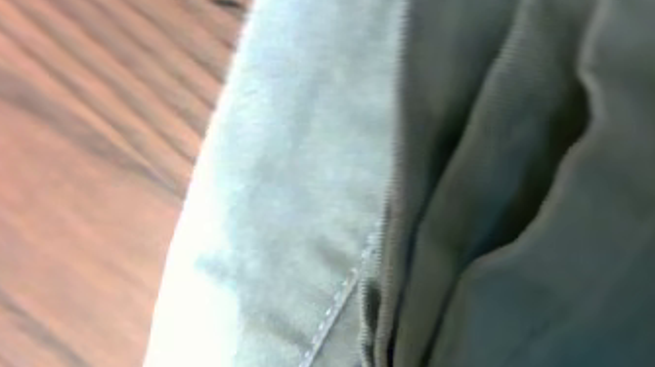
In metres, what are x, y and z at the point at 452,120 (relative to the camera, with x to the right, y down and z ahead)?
(0.025, -0.013, 0.127)

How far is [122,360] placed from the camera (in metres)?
0.178

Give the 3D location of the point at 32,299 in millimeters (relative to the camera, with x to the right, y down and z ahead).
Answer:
(-79, 32, 184)

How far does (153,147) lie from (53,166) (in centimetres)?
3.0

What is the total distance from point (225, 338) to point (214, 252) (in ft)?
0.077

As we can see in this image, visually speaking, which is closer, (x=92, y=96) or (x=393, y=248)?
(x=393, y=248)

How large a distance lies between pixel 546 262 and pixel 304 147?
58mm

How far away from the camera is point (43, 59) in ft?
0.524

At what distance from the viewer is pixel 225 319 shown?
0.162 meters

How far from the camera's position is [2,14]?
0.160 metres

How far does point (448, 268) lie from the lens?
0.129 m

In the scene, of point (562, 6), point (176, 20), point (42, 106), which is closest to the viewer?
point (562, 6)

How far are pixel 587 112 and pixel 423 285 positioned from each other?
0.156ft

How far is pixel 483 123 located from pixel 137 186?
0.276 feet

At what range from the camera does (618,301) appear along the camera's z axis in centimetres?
12.2

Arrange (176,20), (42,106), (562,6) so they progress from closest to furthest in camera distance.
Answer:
1. (562,6)
2. (176,20)
3. (42,106)

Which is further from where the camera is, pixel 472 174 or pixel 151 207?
pixel 151 207

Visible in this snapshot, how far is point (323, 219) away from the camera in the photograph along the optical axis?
0.145m

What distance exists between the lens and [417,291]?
0.128 m

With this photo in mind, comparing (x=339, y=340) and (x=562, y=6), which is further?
(x=339, y=340)

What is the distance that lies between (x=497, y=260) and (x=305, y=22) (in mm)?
62

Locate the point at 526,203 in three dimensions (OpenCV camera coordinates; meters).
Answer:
(0.041, 0.004, 0.126)

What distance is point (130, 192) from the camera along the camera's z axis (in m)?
0.161
